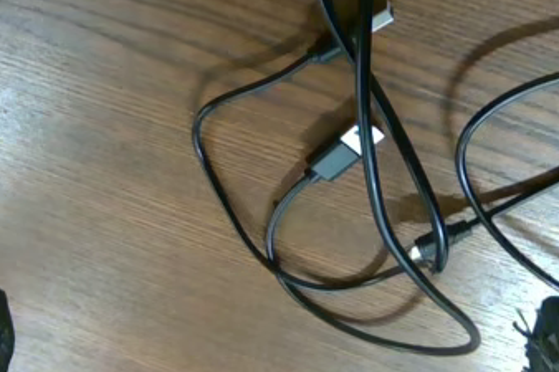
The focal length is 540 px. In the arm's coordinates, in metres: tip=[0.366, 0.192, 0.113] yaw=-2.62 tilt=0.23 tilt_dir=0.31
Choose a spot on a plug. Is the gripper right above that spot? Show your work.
Plug: at (338, 156)
Where the gripper would land: (350, 99)
Gap right in the image ≈ -0.003 m
Gap up in the image ≈ -0.021 m
Image right, in the arm's axes = (cos(yaw), sin(yaw)) = (cos(-2.62), sin(-2.62)) = (-0.867, -0.498)
Image up, in the arm's axes = (-sin(yaw), cos(yaw)) = (0.498, -0.867)
Move = gap right × image right + gap up × image up = -0.003 × (-0.867, -0.498) + (-0.021) × (0.498, -0.867) = (-0.008, 0.020) m
New position = tip + move = (0.366, 0.192) + (-0.008, 0.020) = (0.358, 0.212) m
Distance to move = √((-0.008)² + 0.020²) = 0.022 m
Lined up (within 0.02 m)? 0.022 ≥ 0.02, so no
